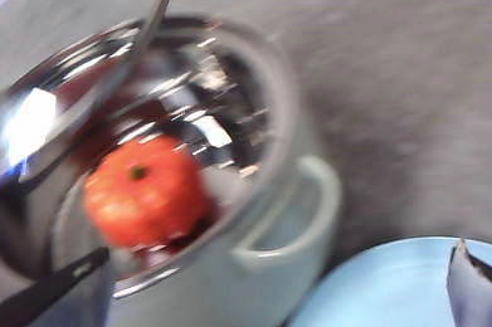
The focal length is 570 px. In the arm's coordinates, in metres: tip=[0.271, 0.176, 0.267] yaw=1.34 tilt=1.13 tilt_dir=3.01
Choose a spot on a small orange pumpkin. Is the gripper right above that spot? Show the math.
Small orange pumpkin: at (147, 190)
Spot straight below the gripper: below the picture
Error right in the picture ≈ -0.118 m
Error up in the picture ≈ 0.158 m
Picture right, in the arm's axes = (cos(yaw), sin(yaw)) = (cos(1.34), sin(1.34)) = (0.229, 0.973)
Picture up, in the arm's axes = (-sin(yaw), cos(yaw)) = (-0.973, 0.229)
Move = error right × picture right + error up × picture up = -0.118 × (0.229, 0.973) + 0.158 × (-0.973, 0.229) = (-0.181, -0.079) m
Goal = tip + move = (0.271, 0.176) + (-0.181, -0.079) = (0.090, 0.097) m
Distance to move = √((-0.181)² + (-0.079)²) = 0.197 m
Lined up (within 0.02 m)? 0.197 ≥ 0.02, so no
